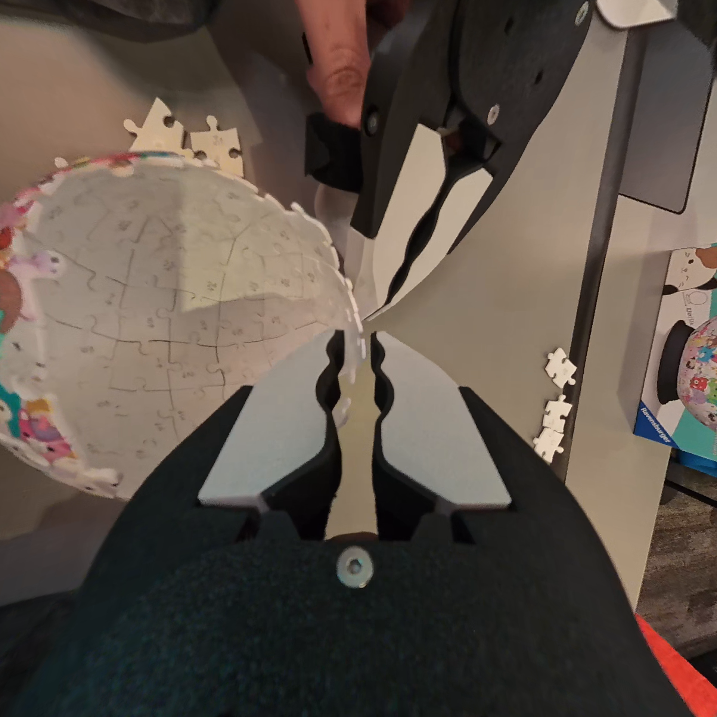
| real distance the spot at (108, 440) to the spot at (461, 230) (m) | 0.17 |
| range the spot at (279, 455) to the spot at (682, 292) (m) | 0.41 |
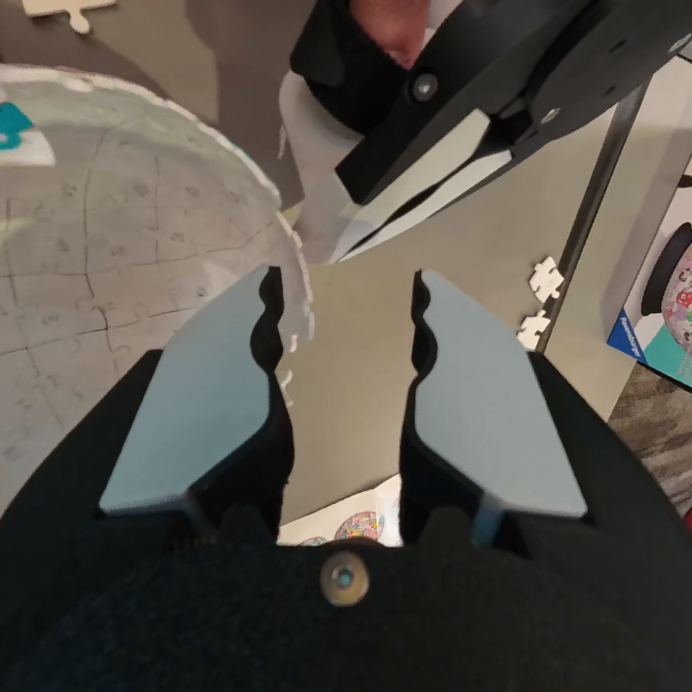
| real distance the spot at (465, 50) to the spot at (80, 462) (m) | 0.11 |
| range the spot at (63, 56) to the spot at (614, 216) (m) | 0.35 |
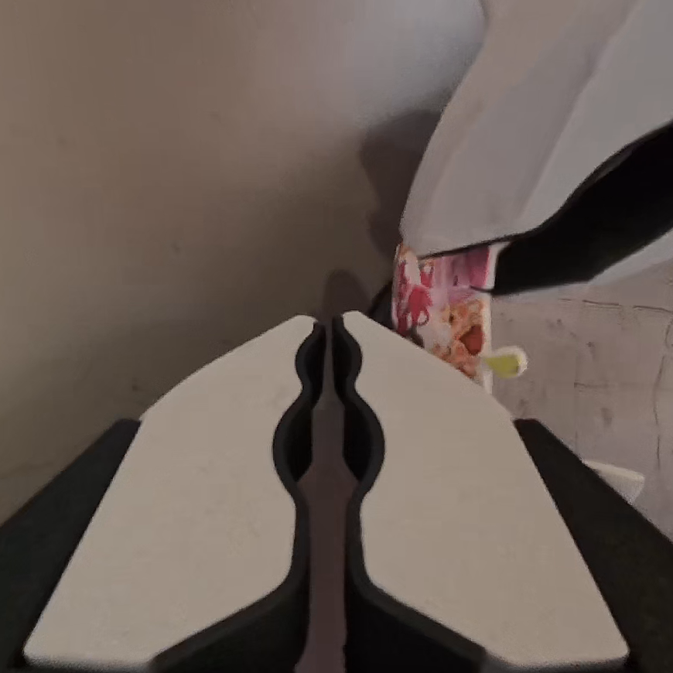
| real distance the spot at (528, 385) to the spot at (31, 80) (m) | 0.17 |
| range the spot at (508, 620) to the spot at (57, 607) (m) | 0.05 |
